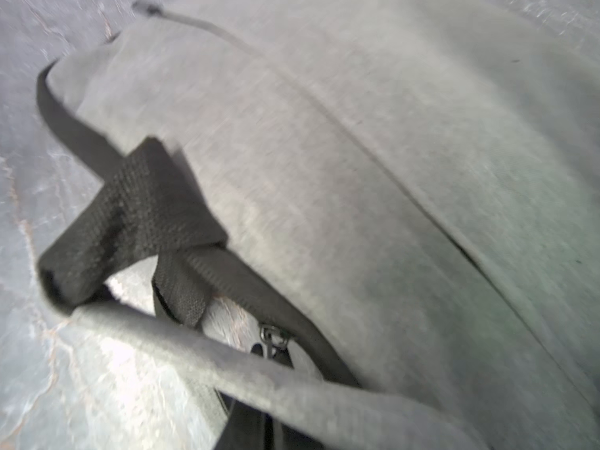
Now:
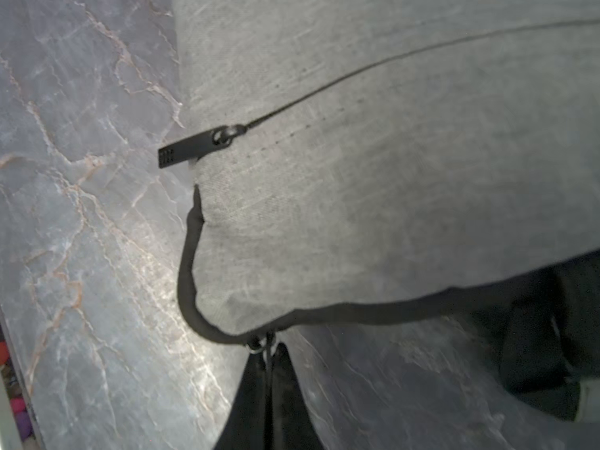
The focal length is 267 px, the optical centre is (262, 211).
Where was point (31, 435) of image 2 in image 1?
out of view
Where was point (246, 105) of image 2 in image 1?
hidden
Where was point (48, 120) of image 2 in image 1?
[39, 246]
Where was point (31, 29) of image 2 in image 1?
[45, 141]
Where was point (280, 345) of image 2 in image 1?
on the gripper
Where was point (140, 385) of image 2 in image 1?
out of view
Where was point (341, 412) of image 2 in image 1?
out of view
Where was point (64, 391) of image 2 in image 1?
out of view
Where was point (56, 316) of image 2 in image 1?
out of view
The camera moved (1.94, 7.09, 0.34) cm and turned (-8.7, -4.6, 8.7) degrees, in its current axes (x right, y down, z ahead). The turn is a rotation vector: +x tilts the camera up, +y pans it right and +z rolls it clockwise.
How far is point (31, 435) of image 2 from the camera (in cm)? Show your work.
In image 1: out of view, so can't triangulate
Estimated depth ≈ 14.4 cm
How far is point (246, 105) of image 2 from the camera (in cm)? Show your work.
In image 1: hidden, so can't triangulate
Estimated depth ≈ 9.7 cm
